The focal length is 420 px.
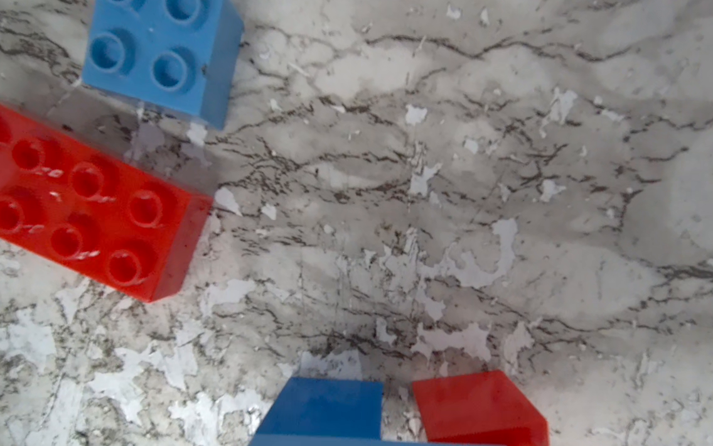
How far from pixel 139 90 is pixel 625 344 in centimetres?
16.8

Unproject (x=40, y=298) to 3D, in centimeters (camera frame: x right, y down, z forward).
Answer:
(-10.1, 2.3, 14.2)

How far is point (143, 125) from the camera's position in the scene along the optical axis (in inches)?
5.57

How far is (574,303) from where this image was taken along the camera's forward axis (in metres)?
0.138

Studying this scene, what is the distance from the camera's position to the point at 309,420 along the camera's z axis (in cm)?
10.5

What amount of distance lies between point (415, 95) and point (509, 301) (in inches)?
2.78

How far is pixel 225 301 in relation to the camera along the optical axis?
0.460 feet

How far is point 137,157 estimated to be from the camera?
0.464 feet

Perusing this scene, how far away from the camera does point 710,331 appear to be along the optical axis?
0.450 ft

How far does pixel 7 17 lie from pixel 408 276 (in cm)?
14.3

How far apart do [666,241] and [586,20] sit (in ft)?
0.241

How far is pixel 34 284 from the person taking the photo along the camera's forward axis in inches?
5.58

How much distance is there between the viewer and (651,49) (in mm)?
138

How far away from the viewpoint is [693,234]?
138 millimetres

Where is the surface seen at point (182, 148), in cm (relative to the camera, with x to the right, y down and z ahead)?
(-5.4, -2.1, 14.1)

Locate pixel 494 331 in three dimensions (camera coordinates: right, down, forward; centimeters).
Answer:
(4.8, 3.5, 13.9)

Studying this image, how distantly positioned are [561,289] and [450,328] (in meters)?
0.040
